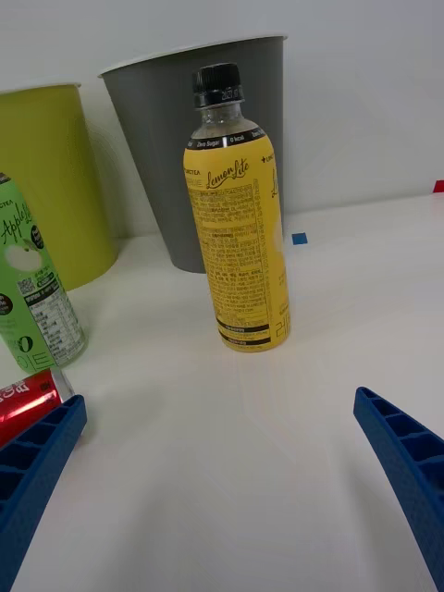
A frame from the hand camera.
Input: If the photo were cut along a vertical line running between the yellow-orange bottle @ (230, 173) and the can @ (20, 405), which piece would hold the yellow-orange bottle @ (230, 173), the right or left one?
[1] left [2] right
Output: [2]
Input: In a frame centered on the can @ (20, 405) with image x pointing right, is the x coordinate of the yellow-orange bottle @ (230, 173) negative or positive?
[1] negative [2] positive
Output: [2]
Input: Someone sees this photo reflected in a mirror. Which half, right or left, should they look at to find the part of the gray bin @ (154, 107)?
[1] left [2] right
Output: [2]
